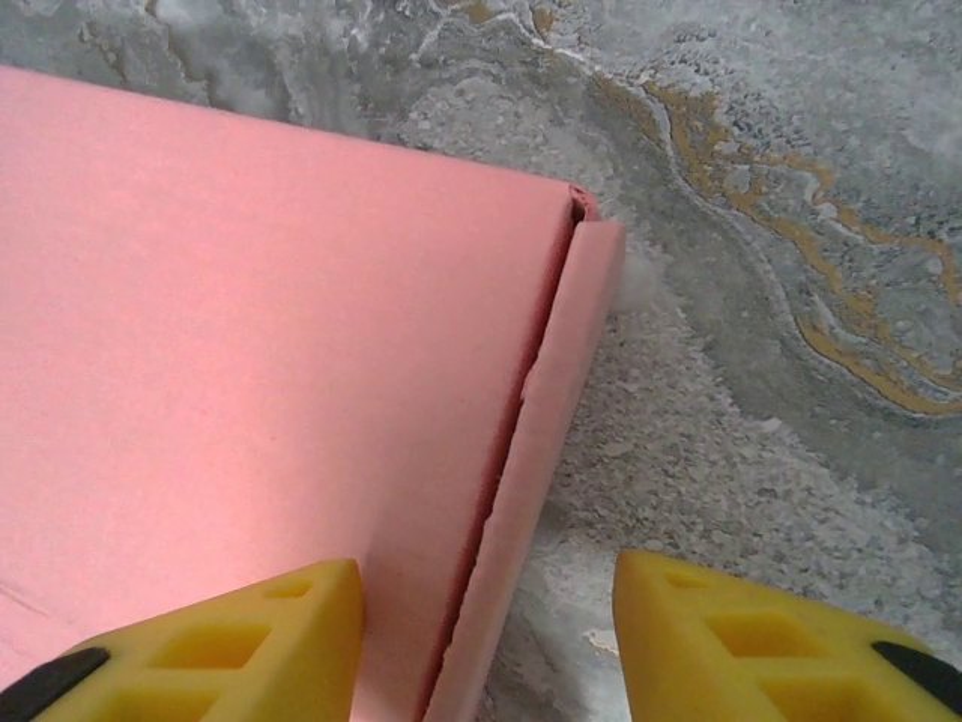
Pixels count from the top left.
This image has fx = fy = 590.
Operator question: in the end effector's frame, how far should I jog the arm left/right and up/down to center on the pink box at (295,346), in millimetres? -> Left: 35 millimetres, up: 29 millimetres
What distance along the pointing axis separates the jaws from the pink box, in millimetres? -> 27 millimetres
